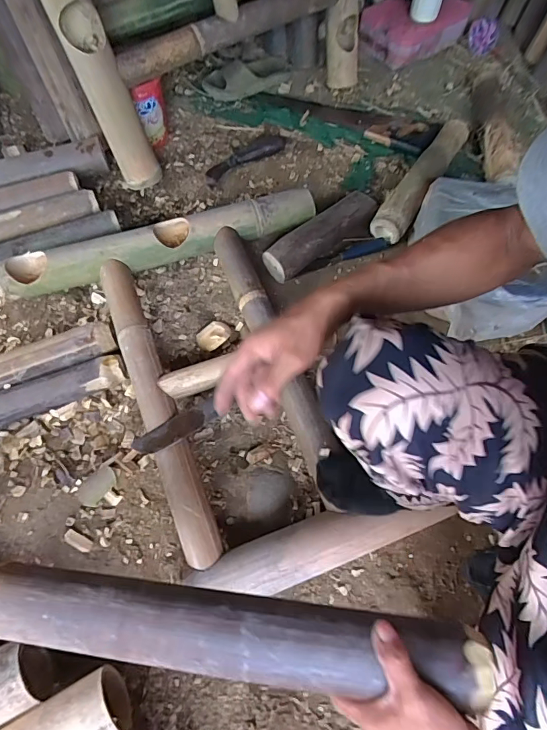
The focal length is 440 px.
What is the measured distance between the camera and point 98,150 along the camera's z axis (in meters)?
0.96

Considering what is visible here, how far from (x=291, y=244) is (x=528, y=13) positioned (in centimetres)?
119.8

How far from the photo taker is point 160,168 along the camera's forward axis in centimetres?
97.8

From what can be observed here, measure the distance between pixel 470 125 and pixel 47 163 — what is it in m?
0.96

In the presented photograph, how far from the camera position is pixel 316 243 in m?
0.88

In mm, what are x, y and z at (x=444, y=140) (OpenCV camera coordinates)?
(400, -526, 1031)

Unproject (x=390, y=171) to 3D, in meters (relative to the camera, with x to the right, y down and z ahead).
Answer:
(0.279, -0.460, 1.051)

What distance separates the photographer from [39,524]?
2.307ft

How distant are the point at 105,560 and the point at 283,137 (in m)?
0.98

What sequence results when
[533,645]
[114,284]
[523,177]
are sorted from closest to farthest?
[523,177], [533,645], [114,284]

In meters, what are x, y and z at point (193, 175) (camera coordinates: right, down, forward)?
(-0.188, -0.443, 1.030)

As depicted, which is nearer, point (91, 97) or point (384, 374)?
point (384, 374)

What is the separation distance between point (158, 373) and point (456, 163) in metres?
0.83

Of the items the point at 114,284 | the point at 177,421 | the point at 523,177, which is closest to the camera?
the point at 523,177

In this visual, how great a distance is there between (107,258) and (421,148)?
0.78m

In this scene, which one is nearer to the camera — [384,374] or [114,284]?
[384,374]

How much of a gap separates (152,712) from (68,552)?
0.835ft

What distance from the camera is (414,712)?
1.168 feet

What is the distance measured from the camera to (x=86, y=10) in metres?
0.75

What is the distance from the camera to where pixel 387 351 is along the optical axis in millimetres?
323

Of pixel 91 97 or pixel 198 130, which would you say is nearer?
pixel 91 97

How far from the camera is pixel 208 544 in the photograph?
637mm

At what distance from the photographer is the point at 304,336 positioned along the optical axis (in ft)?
1.35
